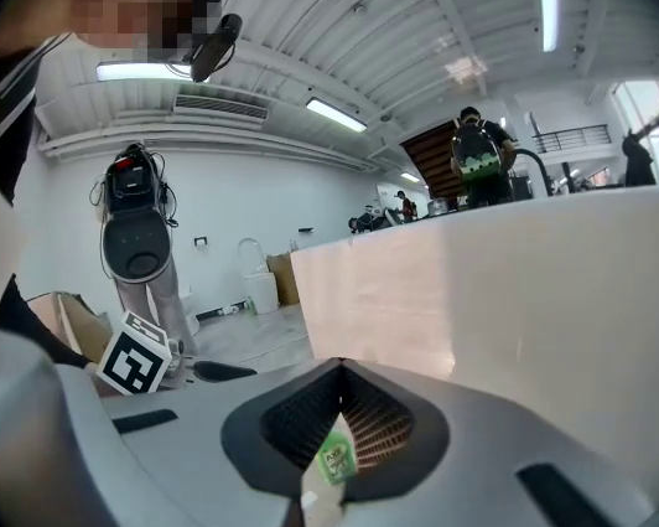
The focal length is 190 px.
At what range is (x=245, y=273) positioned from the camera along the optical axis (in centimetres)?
238.6

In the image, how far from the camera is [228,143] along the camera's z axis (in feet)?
8.22

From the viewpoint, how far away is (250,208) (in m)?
2.78

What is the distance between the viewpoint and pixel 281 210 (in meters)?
3.12

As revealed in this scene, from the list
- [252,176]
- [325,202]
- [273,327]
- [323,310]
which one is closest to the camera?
[323,310]

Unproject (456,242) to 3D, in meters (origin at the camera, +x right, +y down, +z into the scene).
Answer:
(0.163, -0.028, 0.211)

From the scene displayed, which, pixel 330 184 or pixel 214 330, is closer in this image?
pixel 214 330

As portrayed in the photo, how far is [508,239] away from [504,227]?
15 mm

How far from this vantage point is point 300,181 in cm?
340.4

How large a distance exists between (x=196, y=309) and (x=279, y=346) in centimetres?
176.6

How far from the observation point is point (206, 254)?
2327 mm

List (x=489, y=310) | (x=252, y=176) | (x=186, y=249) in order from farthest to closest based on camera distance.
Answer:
1. (x=252, y=176)
2. (x=186, y=249)
3. (x=489, y=310)

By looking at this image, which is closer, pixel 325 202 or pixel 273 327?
pixel 273 327

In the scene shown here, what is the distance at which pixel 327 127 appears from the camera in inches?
117.56

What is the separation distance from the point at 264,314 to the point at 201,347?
813 millimetres

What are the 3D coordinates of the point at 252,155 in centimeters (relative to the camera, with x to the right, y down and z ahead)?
(-131.5, -181.2, 281.2)

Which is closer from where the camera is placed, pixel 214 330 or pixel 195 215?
pixel 214 330

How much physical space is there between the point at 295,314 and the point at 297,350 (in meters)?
0.79

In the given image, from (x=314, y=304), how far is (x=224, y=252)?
249.0 cm

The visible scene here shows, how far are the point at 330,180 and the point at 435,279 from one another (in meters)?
4.08

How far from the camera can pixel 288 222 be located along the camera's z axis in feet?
10.43

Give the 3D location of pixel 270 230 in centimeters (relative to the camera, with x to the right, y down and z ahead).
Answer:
(-95.9, -54.5, 297.2)

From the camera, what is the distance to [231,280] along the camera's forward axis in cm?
251.8
